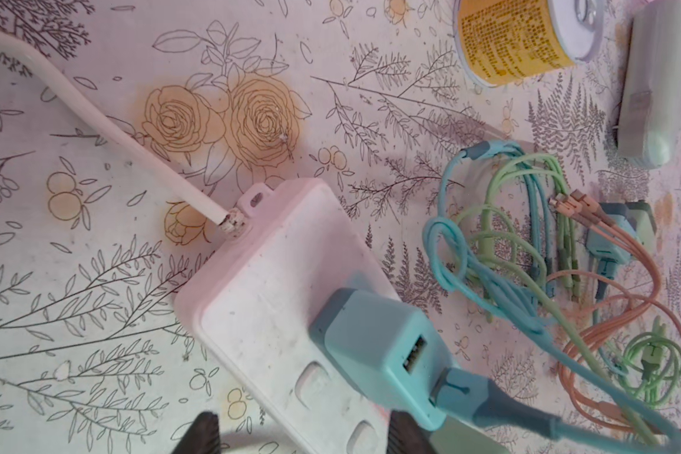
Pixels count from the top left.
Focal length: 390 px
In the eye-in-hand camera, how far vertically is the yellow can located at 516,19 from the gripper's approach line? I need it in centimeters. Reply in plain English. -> To line the gripper up with the yellow can located at 516,19 in its own frame, it must move 7.5 cm up.
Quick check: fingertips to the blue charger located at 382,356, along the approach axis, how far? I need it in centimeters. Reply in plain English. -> The approach depth from the fingertips to the blue charger located at 382,356 is about 3.4 cm.
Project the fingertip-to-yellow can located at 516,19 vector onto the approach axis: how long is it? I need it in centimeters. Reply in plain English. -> The along-axis distance from the fingertips to the yellow can located at 516,19 works out to 19.7 cm.
